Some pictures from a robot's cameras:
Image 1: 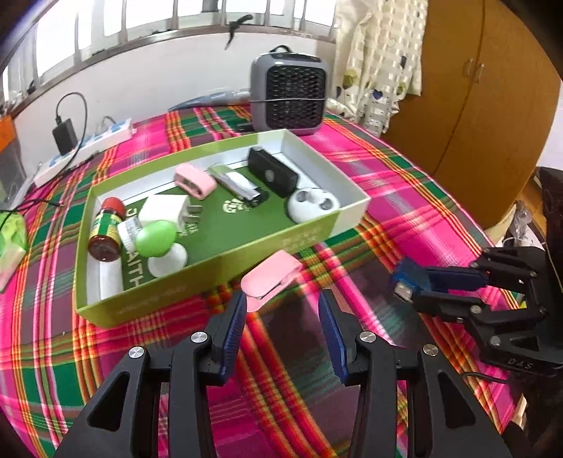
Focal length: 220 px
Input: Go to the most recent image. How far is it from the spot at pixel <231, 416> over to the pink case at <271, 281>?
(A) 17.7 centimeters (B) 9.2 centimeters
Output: (B) 9.2 centimeters
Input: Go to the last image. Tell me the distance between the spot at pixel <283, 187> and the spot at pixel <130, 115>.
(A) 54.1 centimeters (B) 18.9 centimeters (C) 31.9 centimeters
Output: (A) 54.1 centimeters
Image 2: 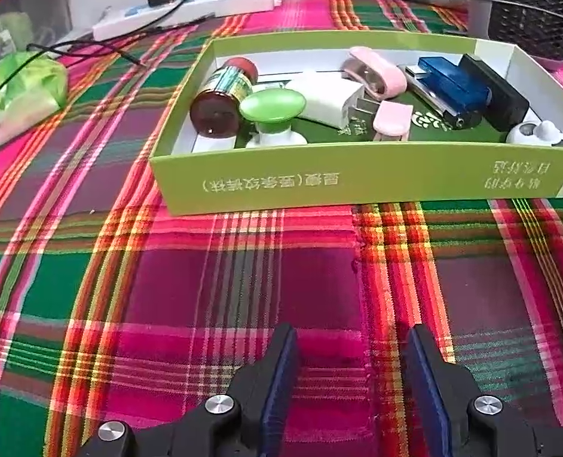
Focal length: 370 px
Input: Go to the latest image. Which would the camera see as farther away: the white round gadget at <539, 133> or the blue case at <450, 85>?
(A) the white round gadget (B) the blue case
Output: (B) the blue case
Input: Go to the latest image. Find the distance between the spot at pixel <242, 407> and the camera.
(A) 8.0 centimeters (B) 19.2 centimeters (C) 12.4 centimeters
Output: (A) 8.0 centimeters
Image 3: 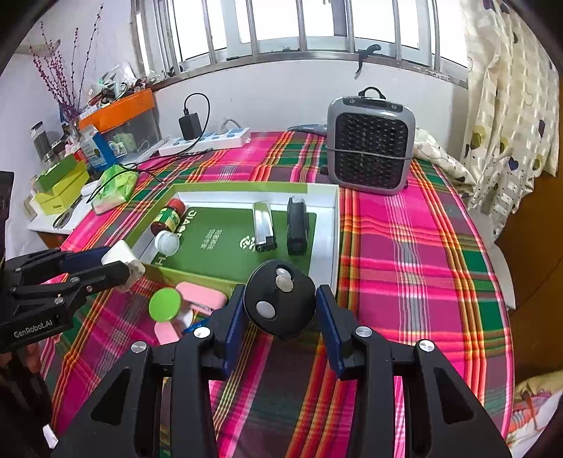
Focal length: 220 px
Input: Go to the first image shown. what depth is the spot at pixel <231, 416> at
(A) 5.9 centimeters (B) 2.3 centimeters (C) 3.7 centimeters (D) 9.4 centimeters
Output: (D) 9.4 centimeters
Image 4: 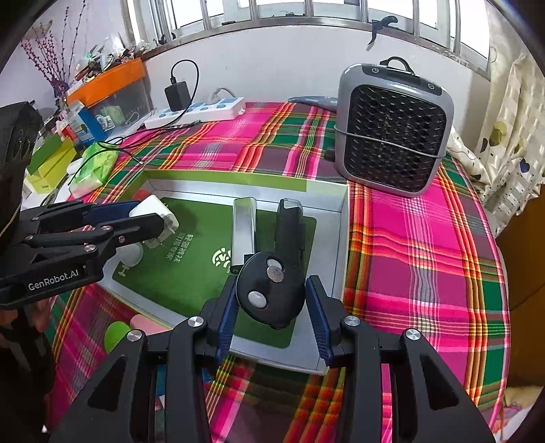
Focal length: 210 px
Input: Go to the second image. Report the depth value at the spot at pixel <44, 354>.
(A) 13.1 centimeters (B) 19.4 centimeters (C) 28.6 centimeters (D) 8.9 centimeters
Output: (A) 13.1 centimeters
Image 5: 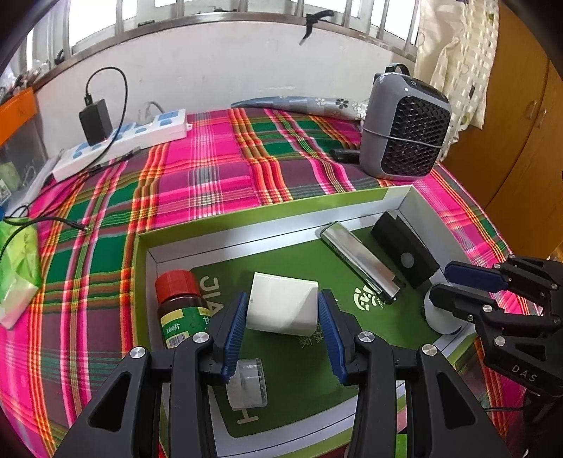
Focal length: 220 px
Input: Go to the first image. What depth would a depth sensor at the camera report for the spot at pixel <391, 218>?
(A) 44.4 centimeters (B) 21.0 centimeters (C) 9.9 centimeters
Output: (B) 21.0 centimeters
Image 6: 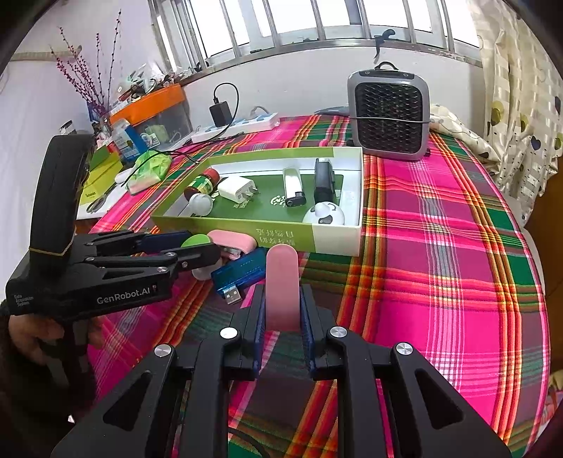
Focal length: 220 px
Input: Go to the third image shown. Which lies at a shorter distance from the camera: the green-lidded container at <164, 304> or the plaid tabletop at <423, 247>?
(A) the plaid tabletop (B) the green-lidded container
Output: (B) the green-lidded container
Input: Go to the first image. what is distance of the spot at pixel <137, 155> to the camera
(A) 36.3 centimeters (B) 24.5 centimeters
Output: (B) 24.5 centimeters
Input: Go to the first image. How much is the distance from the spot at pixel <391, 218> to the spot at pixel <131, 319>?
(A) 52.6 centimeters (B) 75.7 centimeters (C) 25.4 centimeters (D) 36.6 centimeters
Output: (C) 25.4 centimeters
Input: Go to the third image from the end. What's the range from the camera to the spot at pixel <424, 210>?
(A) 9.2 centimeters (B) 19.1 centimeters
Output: (B) 19.1 centimeters
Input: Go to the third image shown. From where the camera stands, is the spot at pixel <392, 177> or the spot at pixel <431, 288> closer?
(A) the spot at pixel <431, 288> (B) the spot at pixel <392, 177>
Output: (A) the spot at pixel <431, 288>
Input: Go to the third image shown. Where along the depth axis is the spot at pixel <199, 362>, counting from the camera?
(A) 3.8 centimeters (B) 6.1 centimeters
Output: (B) 6.1 centimeters
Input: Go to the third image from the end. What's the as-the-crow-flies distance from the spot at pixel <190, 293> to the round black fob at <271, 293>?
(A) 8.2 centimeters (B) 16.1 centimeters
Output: (A) 8.2 centimeters
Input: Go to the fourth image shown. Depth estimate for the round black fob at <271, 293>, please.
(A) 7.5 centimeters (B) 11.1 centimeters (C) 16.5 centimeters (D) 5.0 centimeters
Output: (B) 11.1 centimeters
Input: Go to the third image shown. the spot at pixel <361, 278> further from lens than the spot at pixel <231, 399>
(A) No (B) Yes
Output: (B) Yes
